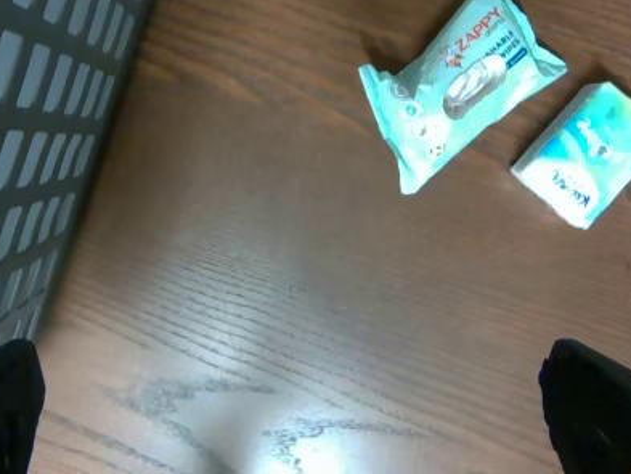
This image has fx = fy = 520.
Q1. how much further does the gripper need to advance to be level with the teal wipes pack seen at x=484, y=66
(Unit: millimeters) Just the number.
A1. 225

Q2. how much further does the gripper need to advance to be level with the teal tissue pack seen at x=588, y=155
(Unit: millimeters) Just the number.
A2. 207

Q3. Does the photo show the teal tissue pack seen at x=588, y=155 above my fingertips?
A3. yes

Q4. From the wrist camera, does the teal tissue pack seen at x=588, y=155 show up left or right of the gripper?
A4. right

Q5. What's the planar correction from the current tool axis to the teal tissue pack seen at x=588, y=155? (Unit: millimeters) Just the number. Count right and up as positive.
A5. (175, -44)

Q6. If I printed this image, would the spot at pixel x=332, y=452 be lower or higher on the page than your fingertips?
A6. lower

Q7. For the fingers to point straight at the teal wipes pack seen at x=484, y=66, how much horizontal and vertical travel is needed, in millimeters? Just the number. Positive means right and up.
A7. (113, 3)

